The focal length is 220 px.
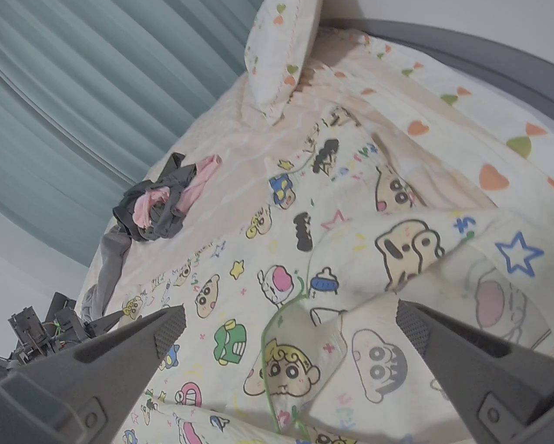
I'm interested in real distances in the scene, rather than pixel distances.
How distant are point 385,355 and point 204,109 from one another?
1.581m

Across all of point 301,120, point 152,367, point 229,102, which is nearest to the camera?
point 152,367

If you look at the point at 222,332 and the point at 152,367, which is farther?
the point at 222,332

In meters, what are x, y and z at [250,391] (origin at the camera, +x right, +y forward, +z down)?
(-0.022, 0.166, 0.142)

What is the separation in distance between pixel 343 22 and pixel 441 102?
52.3cm

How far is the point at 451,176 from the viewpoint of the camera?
0.488 feet

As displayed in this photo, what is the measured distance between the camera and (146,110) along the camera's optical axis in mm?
1276

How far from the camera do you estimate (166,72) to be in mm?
1134

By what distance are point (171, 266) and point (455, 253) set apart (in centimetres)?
42.1

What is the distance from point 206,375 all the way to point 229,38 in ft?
5.018

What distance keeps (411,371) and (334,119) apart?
24.7 cm

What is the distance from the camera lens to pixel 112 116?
1248 mm

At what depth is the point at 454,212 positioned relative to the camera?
0.106m

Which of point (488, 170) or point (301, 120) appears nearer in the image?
point (488, 170)

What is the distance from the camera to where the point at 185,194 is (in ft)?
1.638

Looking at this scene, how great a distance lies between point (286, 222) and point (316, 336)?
12.5 centimetres

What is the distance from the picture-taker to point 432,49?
23.9 cm

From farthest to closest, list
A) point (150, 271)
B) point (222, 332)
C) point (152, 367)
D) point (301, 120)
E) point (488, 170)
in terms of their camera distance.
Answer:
1. point (150, 271)
2. point (301, 120)
3. point (222, 332)
4. point (488, 170)
5. point (152, 367)

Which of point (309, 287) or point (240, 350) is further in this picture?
point (240, 350)

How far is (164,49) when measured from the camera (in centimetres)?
103.0

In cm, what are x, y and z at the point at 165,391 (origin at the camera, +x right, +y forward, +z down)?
(-13.9, 23.2, 21.5)

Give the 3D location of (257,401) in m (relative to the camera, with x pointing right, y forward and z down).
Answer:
(-0.017, 0.158, 0.145)

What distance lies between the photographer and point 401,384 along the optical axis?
0.367ft
